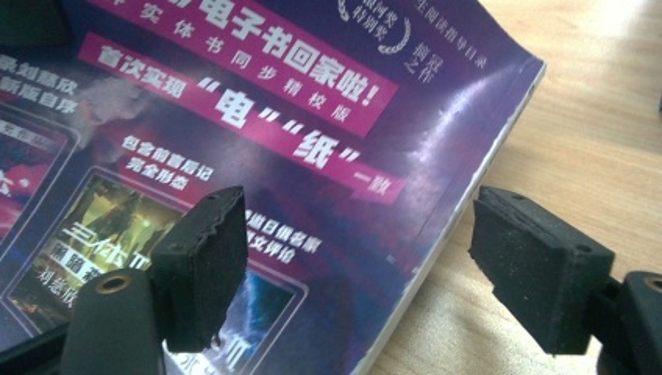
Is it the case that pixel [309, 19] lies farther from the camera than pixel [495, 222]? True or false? True.
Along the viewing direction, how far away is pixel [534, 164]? Roughly 14.8 centimetres.
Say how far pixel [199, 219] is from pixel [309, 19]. Roughly 7.9 centimetres.
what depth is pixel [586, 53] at Roughly 18.2 centimetres.
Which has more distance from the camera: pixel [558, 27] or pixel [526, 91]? Pixel [558, 27].
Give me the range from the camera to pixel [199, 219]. Roughly 7.0 centimetres.
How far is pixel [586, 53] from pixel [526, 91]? Roughly 9.3 centimetres.
